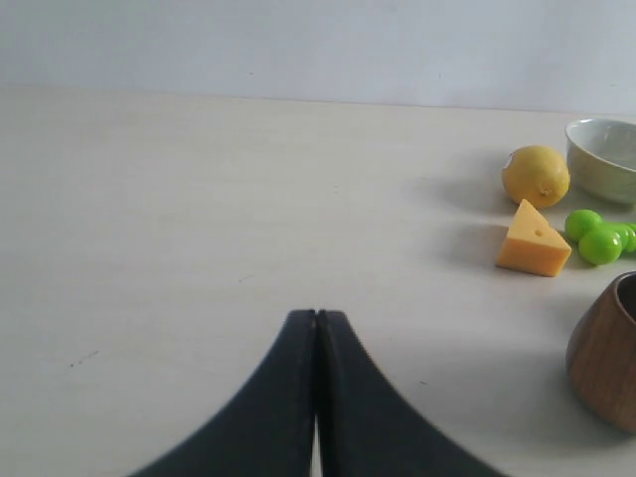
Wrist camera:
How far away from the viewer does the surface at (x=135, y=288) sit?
It's about 36.7 cm away.

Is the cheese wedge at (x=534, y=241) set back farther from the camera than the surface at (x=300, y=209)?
no

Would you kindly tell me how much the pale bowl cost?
I can't tell from the photo.

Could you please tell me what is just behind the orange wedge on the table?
A rounded yellow object is just behind the orange wedge.

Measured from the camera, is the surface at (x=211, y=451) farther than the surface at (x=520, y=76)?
no

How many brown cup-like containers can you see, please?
Just one.

